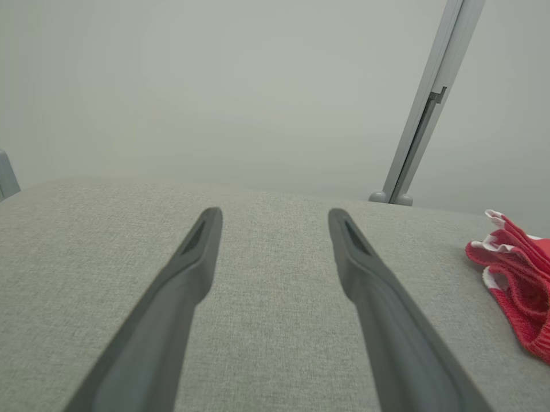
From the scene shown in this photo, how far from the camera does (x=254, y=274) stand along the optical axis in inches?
10.00

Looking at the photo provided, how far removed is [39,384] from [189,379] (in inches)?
3.48

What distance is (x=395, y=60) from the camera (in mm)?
541

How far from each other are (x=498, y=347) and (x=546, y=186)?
2.298 ft

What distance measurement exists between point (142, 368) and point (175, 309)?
1.5 cm

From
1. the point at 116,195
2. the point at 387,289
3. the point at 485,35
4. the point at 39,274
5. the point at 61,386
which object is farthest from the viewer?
the point at 485,35

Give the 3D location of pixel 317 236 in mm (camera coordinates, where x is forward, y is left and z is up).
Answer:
(312, -47, -34)

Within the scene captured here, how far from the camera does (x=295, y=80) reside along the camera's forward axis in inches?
22.57

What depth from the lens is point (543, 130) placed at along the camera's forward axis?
588mm

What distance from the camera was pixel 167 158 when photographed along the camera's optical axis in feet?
2.261

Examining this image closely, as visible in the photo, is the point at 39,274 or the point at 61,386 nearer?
the point at 61,386

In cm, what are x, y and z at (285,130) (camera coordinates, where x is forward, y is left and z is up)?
(63.1, -2.3, 17.3)

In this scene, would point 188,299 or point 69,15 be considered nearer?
point 188,299

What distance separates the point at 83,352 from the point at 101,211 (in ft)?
0.598

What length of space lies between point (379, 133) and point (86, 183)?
0.566 meters

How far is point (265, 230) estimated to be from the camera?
0.314 meters

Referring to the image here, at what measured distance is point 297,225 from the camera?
13.05 inches

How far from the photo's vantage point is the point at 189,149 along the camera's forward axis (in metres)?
0.672

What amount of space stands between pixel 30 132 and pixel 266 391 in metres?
0.830

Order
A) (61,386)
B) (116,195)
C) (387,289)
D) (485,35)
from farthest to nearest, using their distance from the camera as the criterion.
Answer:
(485,35) → (116,195) → (61,386) → (387,289)

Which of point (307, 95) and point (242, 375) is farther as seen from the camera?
point (307, 95)

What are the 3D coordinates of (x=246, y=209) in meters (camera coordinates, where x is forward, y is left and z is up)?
(0.354, 0.036, -0.004)

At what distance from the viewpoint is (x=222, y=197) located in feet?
1.243
